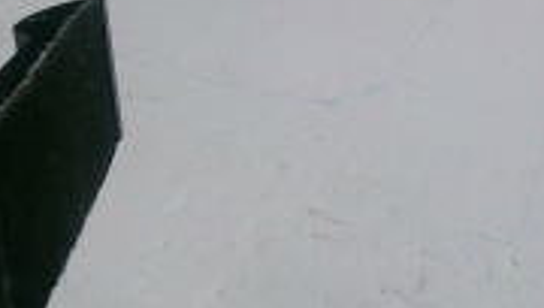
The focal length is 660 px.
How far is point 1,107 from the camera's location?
7.8 centimetres

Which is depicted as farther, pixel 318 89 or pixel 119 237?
pixel 318 89

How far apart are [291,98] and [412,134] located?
0.06 metres

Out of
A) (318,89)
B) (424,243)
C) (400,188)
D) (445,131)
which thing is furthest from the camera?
(318,89)

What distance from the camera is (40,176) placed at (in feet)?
0.29

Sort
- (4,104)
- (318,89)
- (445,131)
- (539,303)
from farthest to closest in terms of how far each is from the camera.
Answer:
(318,89)
(445,131)
(539,303)
(4,104)

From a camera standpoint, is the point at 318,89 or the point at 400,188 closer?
the point at 400,188

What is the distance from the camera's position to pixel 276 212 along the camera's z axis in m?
0.23

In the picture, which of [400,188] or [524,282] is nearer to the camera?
[524,282]

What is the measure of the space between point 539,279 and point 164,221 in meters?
0.12

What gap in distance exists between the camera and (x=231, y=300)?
195mm

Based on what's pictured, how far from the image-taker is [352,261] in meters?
0.20

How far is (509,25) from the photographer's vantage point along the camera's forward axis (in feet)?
1.11

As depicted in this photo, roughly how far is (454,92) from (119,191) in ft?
0.48

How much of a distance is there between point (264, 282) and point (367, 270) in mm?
31

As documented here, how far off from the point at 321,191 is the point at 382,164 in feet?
0.09

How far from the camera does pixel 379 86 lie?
0.29m

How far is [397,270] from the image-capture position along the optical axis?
0.20m

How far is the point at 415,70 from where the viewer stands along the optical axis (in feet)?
0.99

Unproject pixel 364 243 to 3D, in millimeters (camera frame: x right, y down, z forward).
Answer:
(29, 28, 212)

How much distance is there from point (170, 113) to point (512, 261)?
148 millimetres

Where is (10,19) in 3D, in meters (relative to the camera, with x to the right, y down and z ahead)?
(-0.148, -0.076, 0.370)

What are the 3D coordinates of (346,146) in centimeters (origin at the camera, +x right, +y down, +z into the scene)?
(2.9, -0.3, 25.5)
